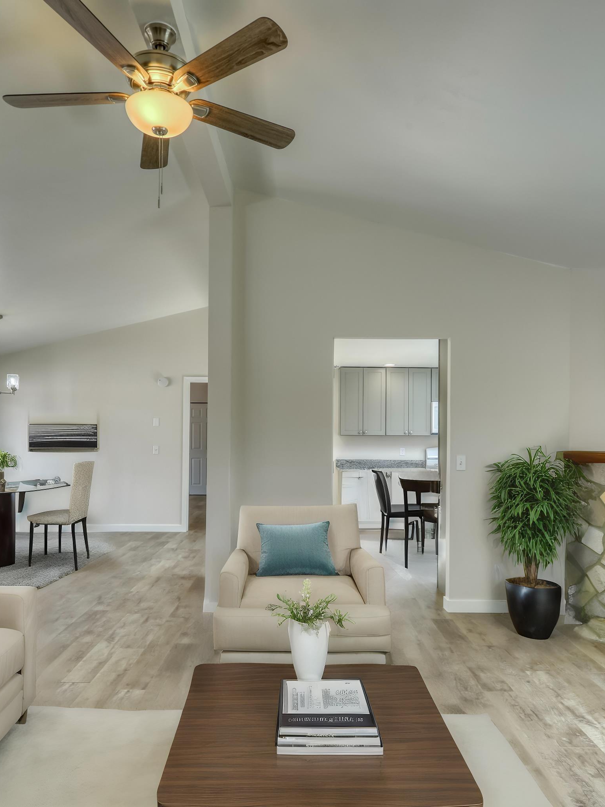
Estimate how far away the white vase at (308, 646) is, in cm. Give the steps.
Opposite edges: (304, 625), (304, 681)
Real size ≈ 20.3 cm
Apparent size = 681 − 625 = 56 px
Focal length ≈ 620 px
Depth = focal length × real size ÷ apparent size = 620 × 20.3 ÷ 56 = 224.8 cm
